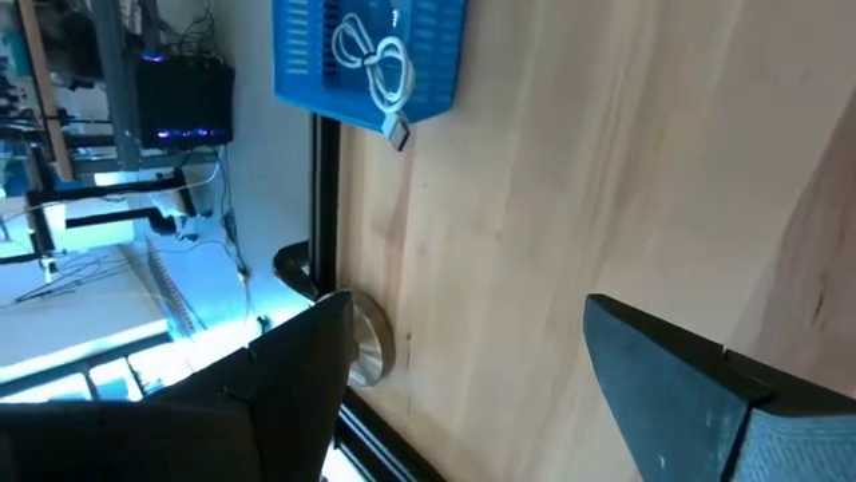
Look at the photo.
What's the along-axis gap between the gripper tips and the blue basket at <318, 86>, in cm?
27.7 cm
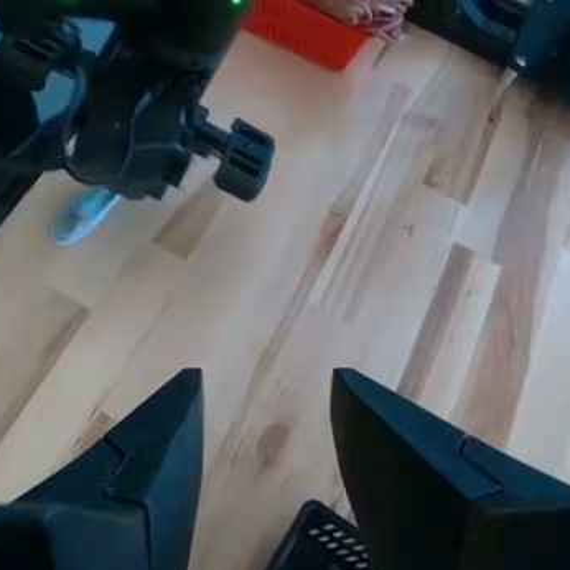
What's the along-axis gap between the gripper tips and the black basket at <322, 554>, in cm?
15.7 cm
